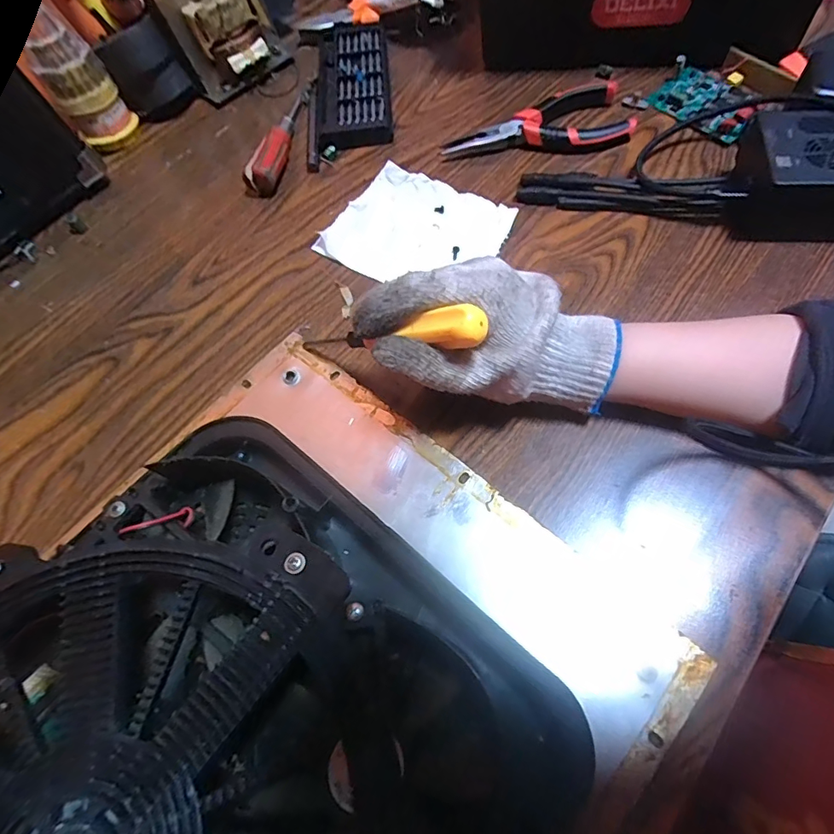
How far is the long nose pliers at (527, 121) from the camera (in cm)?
40.6
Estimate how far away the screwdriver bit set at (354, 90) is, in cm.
44.3
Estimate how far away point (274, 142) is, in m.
0.405
